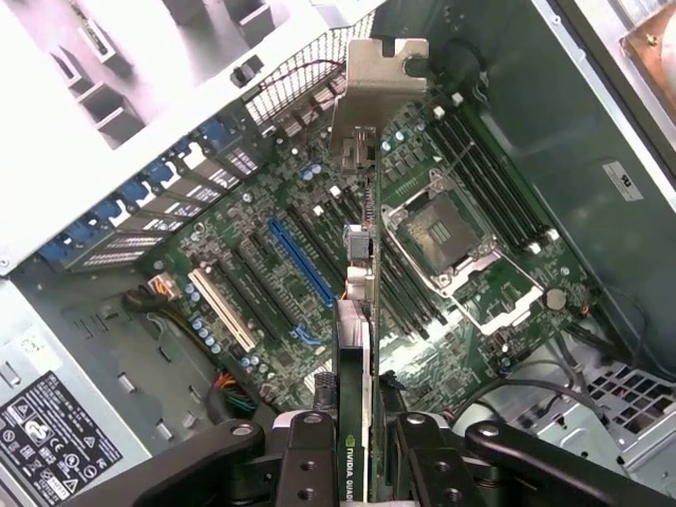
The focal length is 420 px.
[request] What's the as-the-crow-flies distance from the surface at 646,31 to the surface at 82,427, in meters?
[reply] 0.570
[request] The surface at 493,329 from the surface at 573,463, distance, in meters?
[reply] 0.261
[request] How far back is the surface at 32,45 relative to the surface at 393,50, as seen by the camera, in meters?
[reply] 0.268
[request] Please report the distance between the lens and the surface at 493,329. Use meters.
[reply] 0.336
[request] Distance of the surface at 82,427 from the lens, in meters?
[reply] 0.232
